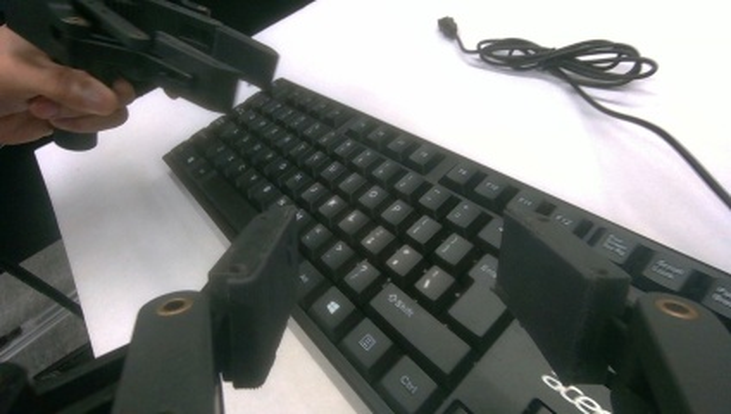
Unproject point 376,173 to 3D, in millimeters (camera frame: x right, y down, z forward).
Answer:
(7, -20, 219)

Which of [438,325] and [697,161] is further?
[697,161]

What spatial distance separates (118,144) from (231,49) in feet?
0.736

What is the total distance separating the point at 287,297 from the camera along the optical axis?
0.088m

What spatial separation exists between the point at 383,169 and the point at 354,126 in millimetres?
53

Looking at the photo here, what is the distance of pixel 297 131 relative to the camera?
27.4cm

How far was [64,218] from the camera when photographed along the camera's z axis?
0.307 meters

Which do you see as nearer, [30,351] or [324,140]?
[324,140]

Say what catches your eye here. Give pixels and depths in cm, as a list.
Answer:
- bottom key rows (338,256): 18.6 cm

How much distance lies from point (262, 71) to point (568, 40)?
0.247 m

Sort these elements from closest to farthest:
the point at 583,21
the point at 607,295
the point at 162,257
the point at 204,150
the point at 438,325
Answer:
the point at 607,295, the point at 438,325, the point at 162,257, the point at 204,150, the point at 583,21

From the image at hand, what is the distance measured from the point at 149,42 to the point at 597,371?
206 millimetres

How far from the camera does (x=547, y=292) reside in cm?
8.0

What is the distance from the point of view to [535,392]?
0.422 ft

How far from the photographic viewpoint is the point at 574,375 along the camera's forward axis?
0.073 metres

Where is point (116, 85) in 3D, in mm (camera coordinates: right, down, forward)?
(-148, -72, 221)

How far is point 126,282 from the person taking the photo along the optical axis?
240 mm

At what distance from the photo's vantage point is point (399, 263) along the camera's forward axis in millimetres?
174
